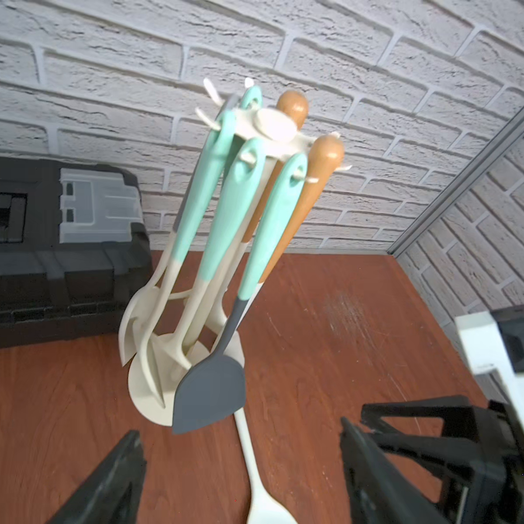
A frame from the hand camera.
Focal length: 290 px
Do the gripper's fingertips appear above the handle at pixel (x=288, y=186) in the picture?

No.

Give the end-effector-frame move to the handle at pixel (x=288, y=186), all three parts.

2 cm right, 5 cm up and 11 cm forward from the fingertips.

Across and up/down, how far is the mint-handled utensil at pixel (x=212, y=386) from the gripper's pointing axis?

The in-plane displacement from the gripper axis to the mint-handled utensil at pixel (x=212, y=386) amounts to 4 cm left and 17 cm down.

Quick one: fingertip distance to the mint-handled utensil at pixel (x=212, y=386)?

Roughly 25 cm.

